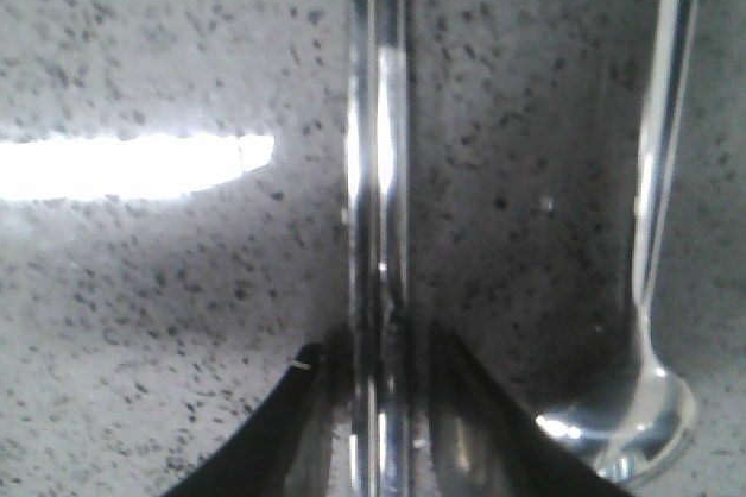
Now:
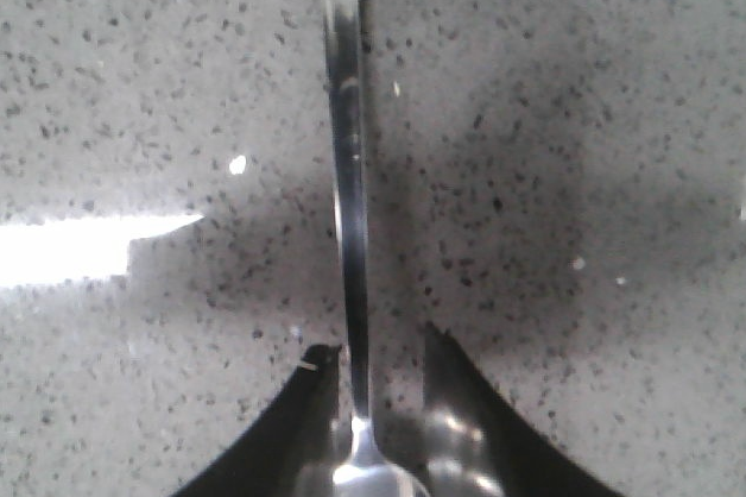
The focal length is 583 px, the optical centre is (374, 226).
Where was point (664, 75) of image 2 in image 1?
out of view
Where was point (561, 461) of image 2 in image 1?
on the gripper
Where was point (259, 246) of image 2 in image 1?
[524, 87]
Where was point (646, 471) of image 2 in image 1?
out of view
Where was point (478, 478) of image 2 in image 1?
on the gripper
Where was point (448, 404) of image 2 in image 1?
on the gripper
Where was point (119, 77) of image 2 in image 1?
out of view
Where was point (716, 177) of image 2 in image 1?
out of view
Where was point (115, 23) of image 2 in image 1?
out of view
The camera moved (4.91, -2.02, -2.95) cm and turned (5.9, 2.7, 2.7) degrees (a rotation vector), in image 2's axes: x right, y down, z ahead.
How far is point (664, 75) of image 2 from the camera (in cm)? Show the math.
In image 1: out of view, so can't triangulate
Estimated depth ≈ 14.3 cm
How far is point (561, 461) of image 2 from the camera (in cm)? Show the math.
In image 1: it moves with the camera, so can't triangulate
Estimated depth ≈ 7.3 cm
